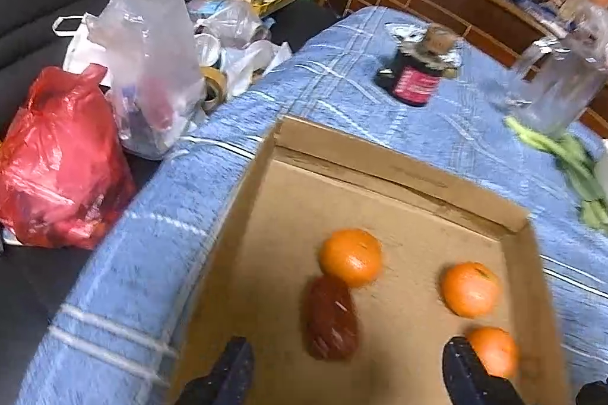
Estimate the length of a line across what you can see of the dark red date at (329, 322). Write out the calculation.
True size ~ 4.3 cm
Opposite edges: (323, 274), (334, 361)
Apparent size = sqrt((334 - 323)**2 + (361 - 274)**2) = 88 px
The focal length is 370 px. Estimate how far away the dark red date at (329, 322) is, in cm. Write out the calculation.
Distance from the camera = focal length * true size / apparent size = 370 * 4.3 / 88 = 18.1 cm
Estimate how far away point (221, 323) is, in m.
0.173
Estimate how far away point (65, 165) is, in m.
0.382
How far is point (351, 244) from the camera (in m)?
0.192
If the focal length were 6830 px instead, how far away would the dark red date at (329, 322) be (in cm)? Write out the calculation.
Distance from the camera = focal length * true size / apparent size = 6830 * 4.3 / 88 = 333.7 cm
